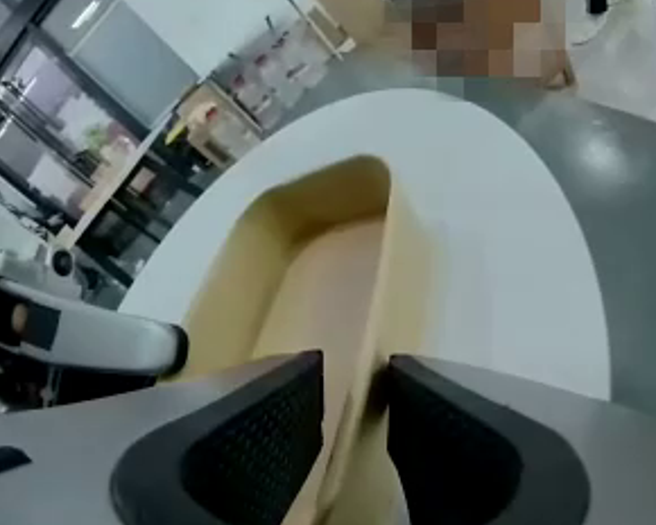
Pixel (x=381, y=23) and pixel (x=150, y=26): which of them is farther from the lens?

I think pixel (x=381, y=23).

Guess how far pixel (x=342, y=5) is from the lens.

Close to 2.9 m.

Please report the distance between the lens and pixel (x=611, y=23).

1.2 m from the camera.

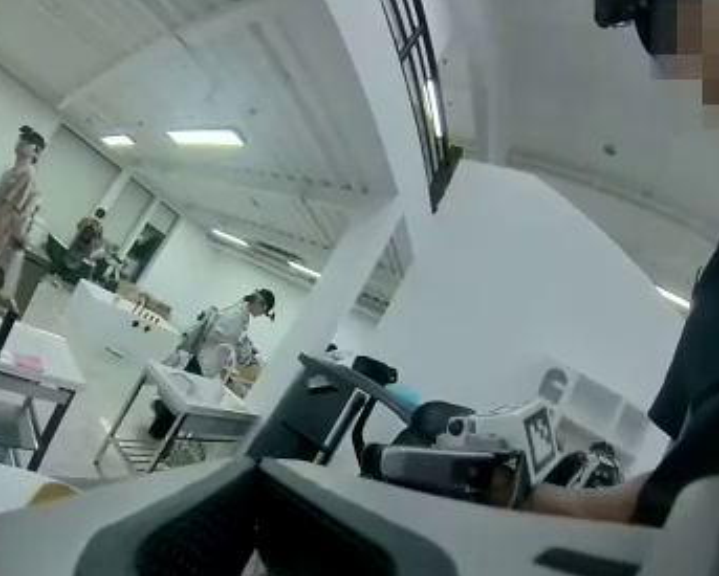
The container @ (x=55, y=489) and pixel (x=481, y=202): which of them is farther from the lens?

I think pixel (x=481, y=202).

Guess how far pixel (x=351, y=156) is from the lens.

Close to 2.7 m.

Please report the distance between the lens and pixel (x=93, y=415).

1.7 m from the camera.

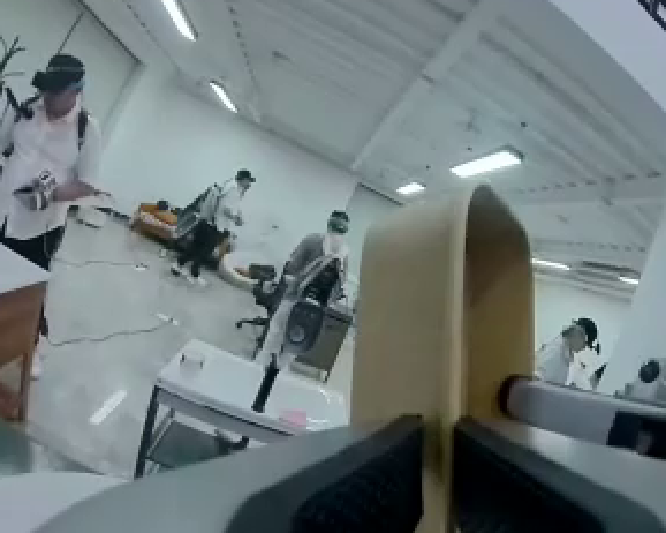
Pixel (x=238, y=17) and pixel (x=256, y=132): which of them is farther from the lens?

I think pixel (x=256, y=132).

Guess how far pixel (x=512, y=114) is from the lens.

Close to 2.4 m.

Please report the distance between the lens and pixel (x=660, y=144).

1.3 m from the camera.

